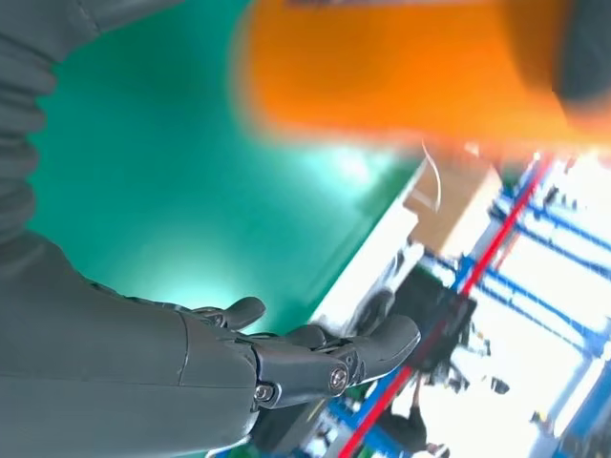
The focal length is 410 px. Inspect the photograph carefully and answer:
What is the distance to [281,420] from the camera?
0.752m

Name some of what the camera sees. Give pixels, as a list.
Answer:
- bottle [445,77]

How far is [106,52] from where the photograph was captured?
0.862ft

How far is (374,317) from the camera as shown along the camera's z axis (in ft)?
3.641

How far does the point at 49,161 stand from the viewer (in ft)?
0.893

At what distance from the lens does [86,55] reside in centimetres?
25.5
